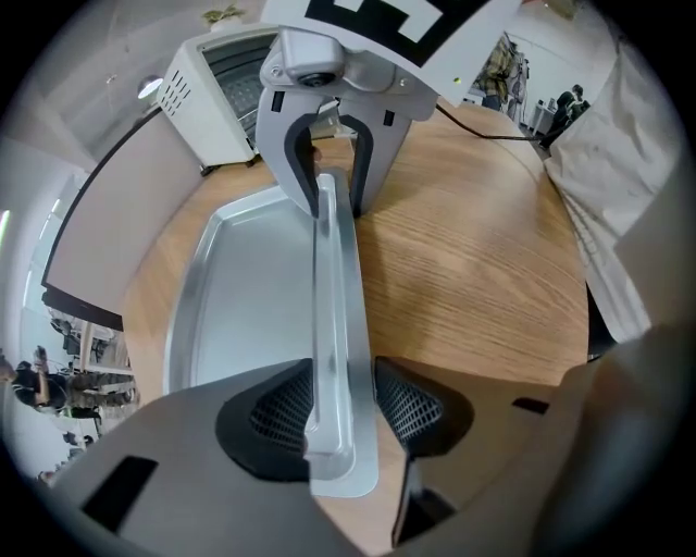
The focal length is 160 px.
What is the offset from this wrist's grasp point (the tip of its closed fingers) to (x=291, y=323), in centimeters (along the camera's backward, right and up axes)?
(-1.5, -5.0, 1.9)

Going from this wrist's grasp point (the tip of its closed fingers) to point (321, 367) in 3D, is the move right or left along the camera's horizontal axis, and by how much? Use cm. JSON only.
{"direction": "left", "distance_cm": 2.5}

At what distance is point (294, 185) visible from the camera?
116mm

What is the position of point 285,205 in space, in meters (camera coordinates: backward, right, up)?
(-0.187, -0.074, 0.094)

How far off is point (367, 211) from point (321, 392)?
15.4cm

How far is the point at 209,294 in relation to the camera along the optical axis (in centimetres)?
15.4

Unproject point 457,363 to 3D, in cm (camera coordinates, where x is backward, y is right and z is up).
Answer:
(-9.2, 7.6, -5.7)

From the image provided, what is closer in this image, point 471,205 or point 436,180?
point 471,205

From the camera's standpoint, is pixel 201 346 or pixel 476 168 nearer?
pixel 201 346

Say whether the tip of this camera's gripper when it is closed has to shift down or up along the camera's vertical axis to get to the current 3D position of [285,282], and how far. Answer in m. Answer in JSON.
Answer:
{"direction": "up", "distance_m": 0.052}

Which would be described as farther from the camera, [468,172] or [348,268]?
[468,172]

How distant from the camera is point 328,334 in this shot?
0.384 ft

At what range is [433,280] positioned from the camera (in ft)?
0.39

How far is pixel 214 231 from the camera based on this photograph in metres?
0.19

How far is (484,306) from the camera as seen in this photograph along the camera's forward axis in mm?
103

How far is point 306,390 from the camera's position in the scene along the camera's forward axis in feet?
0.32

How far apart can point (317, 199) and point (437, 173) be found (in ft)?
0.53

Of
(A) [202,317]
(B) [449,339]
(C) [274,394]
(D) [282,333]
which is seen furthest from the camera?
(A) [202,317]

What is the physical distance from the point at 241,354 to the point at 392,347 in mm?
123

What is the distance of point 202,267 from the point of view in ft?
0.55

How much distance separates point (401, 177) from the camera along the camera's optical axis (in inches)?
6.87

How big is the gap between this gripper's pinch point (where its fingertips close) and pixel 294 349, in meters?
0.05

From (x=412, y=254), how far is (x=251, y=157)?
324 millimetres

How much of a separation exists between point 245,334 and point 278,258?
0.08m

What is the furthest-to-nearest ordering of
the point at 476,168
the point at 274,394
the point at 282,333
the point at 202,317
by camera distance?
the point at 476,168
the point at 202,317
the point at 282,333
the point at 274,394

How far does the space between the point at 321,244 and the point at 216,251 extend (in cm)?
14.5

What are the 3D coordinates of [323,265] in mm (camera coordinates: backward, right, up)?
(-141, -19, 13)
